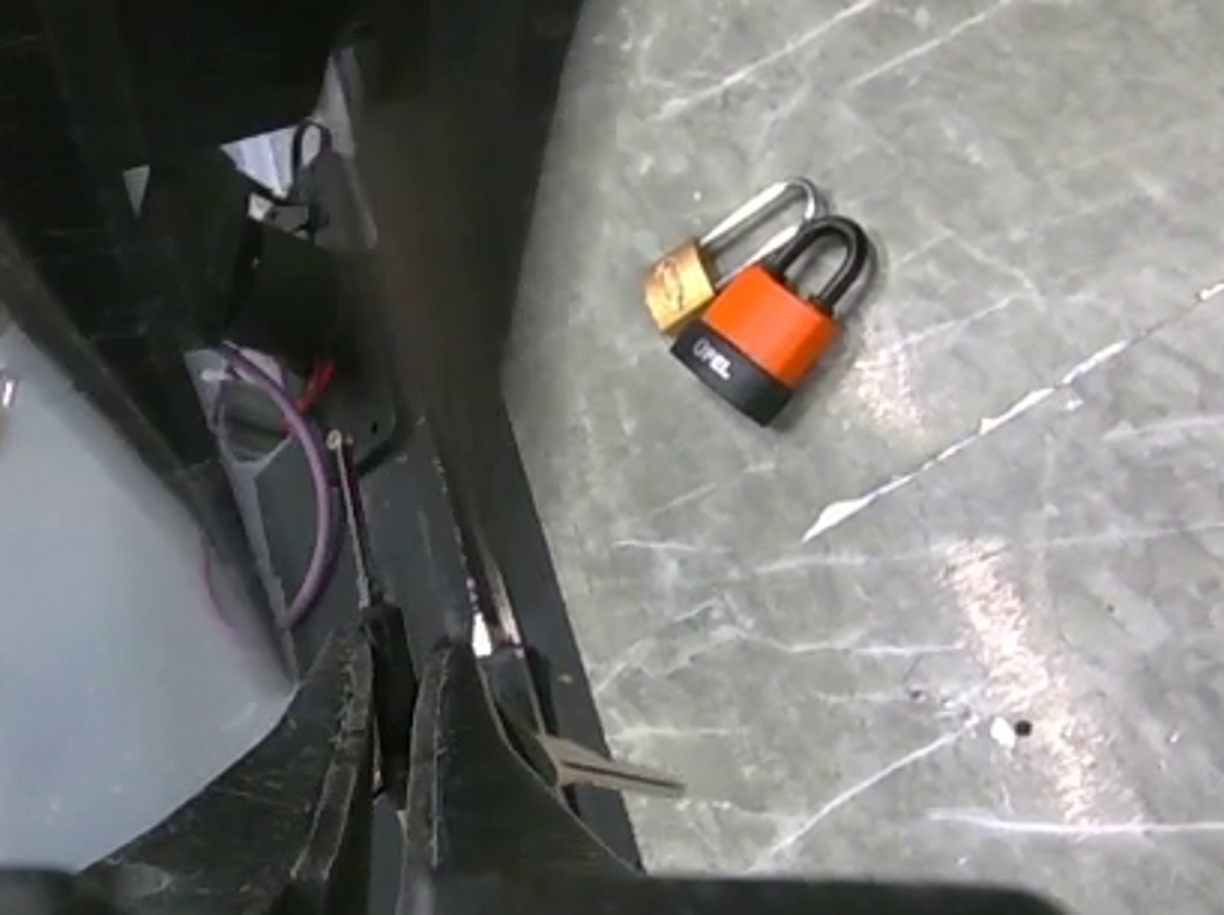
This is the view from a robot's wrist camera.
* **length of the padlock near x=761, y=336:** 7.2 centimetres
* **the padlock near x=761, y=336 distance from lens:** 40.0 centimetres
